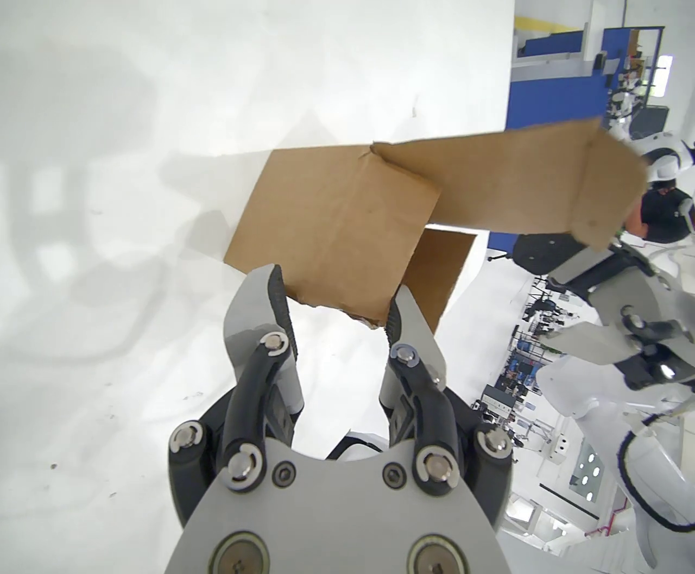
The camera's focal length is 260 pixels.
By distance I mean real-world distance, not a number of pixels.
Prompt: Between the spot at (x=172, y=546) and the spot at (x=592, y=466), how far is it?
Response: Approximately 678.0 centimetres.

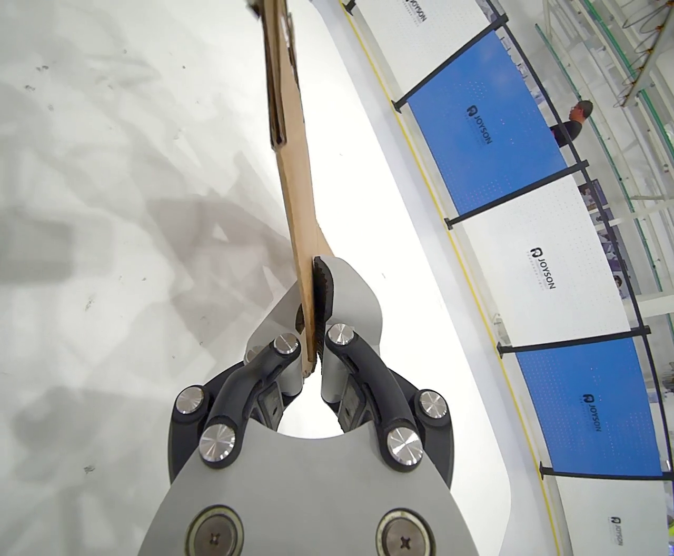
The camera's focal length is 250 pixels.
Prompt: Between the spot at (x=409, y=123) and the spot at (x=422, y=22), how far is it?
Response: Approximately 90.8 centimetres.

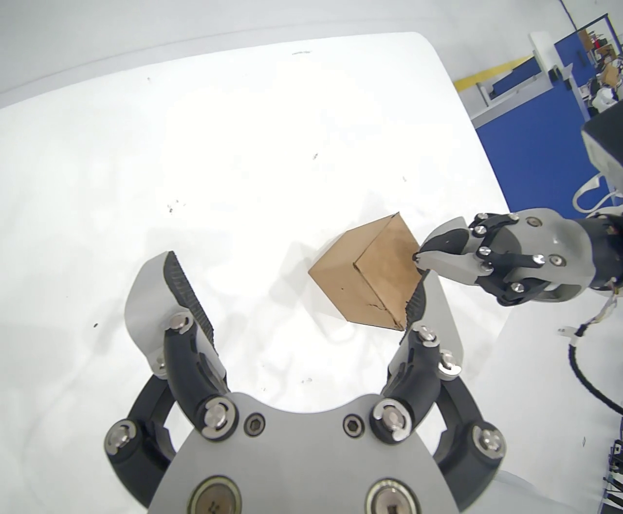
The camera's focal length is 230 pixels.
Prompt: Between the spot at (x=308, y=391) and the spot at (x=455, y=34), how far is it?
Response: Approximately 330.2 centimetres.

